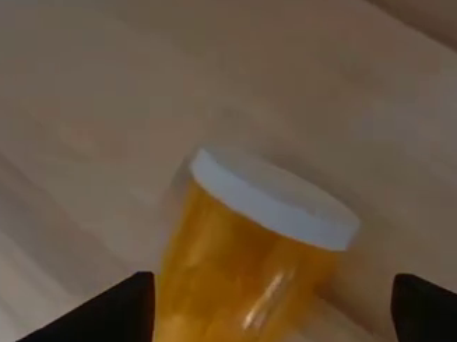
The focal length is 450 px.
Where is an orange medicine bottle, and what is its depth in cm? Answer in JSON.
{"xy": [238, 305], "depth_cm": 12.3}
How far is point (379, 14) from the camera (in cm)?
12.9
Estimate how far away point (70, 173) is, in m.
0.167
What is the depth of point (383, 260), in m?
0.133
